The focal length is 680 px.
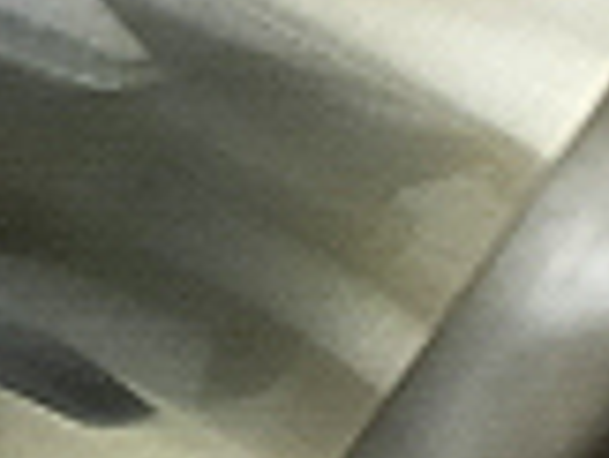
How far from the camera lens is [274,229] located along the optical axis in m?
0.128

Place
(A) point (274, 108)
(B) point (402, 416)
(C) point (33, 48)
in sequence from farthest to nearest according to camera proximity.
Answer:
(B) point (402, 416), (A) point (274, 108), (C) point (33, 48)

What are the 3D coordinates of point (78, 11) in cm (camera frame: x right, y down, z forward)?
(-2.7, -2.6, 8.2)

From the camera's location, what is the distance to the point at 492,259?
172 millimetres

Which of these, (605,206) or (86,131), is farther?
(605,206)

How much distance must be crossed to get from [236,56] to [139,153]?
0.067ft

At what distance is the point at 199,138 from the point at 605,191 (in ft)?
0.291

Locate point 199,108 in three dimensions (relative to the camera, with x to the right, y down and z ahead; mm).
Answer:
(-16, -18, 101)

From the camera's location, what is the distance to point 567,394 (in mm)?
96

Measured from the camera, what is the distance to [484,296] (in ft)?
0.542

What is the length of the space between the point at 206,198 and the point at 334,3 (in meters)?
0.038

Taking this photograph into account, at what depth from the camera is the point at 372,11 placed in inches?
4.32

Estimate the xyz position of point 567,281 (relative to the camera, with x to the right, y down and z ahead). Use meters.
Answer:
(0.051, 0.010, 0.132)

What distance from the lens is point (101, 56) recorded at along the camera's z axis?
0.285 ft

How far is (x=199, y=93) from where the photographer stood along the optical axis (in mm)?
100

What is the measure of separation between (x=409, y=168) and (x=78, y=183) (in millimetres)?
72

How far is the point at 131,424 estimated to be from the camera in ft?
0.491

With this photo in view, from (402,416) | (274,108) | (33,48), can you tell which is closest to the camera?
(33,48)

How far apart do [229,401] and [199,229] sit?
0.201ft

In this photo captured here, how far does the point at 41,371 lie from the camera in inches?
4.78

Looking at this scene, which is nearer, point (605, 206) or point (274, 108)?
point (274, 108)

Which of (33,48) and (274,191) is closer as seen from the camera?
(33,48)
